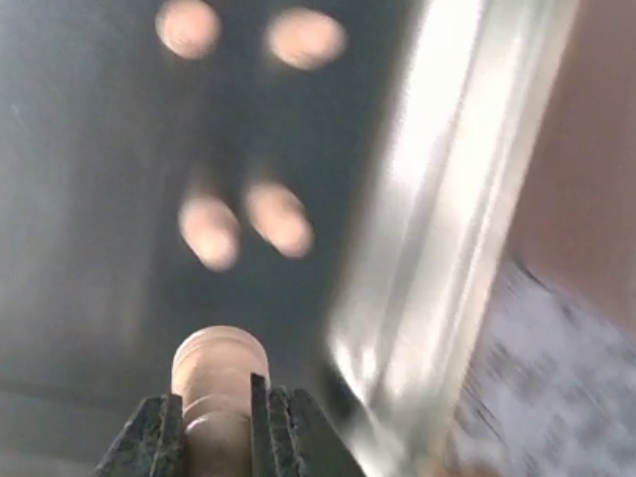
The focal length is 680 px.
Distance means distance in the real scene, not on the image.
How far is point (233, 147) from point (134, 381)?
8.1cm

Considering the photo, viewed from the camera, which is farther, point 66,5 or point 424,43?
point 424,43

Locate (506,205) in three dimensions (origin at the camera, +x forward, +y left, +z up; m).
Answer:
(0.174, -0.045, 0.008)

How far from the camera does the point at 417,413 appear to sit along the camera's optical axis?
0.20m

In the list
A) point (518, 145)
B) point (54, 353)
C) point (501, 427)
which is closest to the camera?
point (518, 145)

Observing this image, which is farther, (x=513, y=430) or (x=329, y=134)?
(x=513, y=430)

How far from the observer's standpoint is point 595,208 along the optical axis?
19.6 centimetres

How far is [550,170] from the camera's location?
0.22 m

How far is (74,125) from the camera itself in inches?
7.39

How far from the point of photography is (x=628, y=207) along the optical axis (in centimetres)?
18.5

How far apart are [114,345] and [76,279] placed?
2.5 cm

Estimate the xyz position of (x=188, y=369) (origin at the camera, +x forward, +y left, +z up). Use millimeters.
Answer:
(103, 20, -20)

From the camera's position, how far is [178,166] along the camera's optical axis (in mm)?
198

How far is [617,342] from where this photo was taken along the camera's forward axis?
0.25 metres

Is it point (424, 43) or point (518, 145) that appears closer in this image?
point (518, 145)

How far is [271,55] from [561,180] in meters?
0.09

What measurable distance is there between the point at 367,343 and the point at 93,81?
0.12 m

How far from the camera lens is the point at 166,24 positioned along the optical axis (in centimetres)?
18.4

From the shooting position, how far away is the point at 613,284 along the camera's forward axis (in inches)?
7.48

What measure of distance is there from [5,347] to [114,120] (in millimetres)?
78

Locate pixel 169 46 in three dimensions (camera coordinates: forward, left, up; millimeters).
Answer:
(186, 43, 55)

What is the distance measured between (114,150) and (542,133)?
5.24 inches

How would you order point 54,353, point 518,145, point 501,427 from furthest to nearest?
point 501,427, point 54,353, point 518,145
